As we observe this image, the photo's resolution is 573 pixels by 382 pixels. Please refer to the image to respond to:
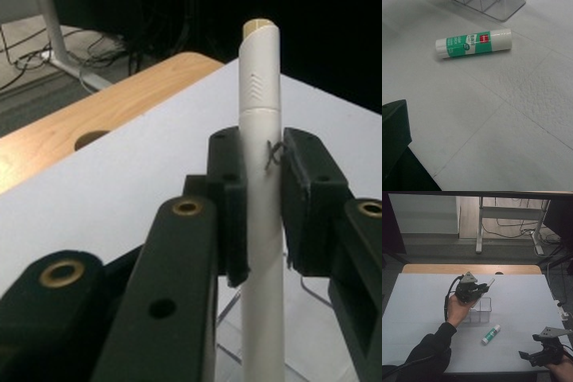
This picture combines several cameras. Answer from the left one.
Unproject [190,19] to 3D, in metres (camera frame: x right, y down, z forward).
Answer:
(0.000, -0.683, 1.387)

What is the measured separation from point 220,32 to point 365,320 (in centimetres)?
140.1

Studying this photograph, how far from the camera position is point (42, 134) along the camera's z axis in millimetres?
406

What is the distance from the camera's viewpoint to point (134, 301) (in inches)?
2.13

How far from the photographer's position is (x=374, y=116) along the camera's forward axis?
40.3 cm

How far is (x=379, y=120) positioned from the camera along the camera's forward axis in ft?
1.303

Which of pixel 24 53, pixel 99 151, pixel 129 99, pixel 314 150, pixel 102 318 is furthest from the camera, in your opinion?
pixel 24 53

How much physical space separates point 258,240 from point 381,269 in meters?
0.049

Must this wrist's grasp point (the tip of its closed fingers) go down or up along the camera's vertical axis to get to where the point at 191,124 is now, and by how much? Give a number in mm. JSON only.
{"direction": "up", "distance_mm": 69}

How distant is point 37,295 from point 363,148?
0.374m

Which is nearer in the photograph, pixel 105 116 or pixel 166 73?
pixel 105 116

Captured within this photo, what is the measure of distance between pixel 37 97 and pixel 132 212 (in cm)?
151.3

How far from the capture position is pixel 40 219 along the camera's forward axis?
0.297 meters

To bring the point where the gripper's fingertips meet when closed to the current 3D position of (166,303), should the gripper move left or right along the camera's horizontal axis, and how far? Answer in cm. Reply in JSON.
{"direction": "left", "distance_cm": 2.3}

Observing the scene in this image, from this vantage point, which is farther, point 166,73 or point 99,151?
point 166,73

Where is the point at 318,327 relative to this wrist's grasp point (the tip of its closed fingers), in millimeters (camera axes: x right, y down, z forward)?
(68, 97, 119)

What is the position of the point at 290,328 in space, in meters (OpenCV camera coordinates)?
(0.067, 0.093, 0.225)

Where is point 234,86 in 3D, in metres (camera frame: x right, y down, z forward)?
(0.058, -0.136, 0.447)

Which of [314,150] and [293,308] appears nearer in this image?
[314,150]

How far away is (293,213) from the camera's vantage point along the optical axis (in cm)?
8.7

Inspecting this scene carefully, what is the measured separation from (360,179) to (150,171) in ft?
0.677

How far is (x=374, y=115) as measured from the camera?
1.327ft

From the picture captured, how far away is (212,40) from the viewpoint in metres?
1.394

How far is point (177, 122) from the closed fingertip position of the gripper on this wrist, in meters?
0.297

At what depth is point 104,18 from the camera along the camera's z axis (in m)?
1.764

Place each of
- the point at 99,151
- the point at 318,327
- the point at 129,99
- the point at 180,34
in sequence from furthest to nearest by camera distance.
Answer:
the point at 180,34
the point at 129,99
the point at 99,151
the point at 318,327

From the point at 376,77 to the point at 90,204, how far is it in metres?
0.740
